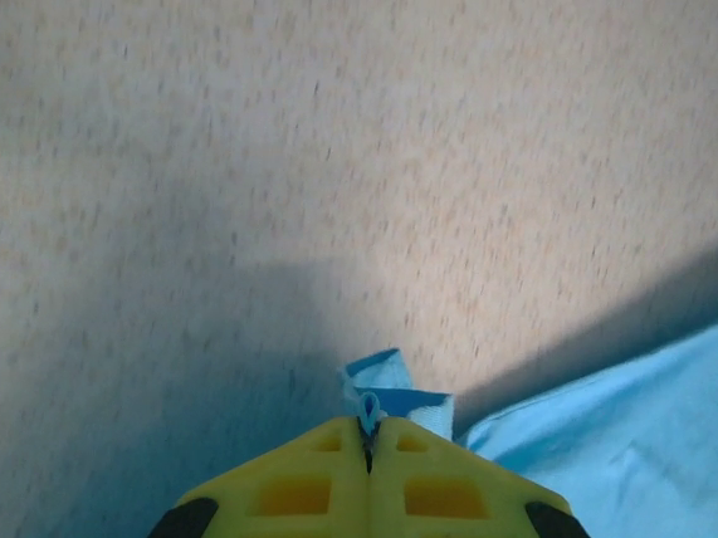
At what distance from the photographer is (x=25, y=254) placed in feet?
0.773

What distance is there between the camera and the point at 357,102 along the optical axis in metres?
0.295

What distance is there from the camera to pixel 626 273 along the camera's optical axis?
1.098 feet

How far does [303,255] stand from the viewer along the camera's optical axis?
273mm

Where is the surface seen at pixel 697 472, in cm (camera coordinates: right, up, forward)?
(23.1, -13.8, 32.8)

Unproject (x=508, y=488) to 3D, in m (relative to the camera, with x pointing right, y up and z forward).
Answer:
(0.020, -0.030, 0.066)

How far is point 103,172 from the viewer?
0.250 meters

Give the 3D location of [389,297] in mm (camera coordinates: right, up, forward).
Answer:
(18, -16, 284)

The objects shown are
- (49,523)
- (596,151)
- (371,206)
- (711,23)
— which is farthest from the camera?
(711,23)

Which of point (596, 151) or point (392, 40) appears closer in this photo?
point (392, 40)

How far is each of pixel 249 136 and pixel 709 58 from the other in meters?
0.374

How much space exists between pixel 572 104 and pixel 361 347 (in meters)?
0.228

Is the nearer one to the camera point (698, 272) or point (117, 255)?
point (117, 255)

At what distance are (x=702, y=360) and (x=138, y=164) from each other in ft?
1.275

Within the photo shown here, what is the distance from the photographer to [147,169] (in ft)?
0.841

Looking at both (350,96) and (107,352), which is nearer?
(107,352)

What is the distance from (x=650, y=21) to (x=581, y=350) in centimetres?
26.5

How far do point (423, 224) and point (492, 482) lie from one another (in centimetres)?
23.7

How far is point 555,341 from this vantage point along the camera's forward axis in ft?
1.021

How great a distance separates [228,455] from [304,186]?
0.149 m

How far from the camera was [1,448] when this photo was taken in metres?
0.223

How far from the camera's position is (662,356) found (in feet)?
1.081

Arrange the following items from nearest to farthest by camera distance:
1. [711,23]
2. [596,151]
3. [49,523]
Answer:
[49,523] < [596,151] < [711,23]
